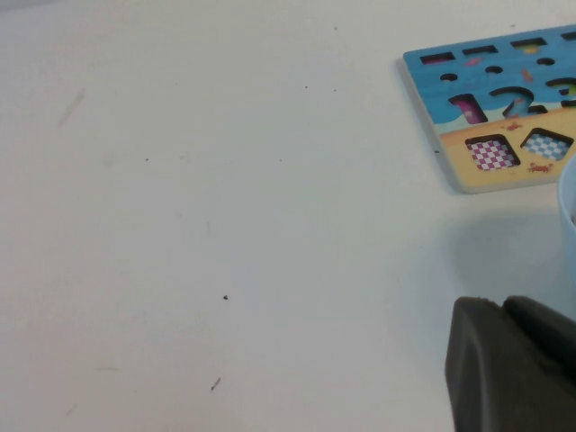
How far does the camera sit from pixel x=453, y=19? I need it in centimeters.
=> 49.3
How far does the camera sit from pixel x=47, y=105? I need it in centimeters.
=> 47.6
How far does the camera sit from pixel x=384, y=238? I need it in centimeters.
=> 31.7
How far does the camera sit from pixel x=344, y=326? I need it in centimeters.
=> 28.6
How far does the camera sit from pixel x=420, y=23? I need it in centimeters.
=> 49.4
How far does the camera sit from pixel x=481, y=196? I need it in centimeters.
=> 33.5
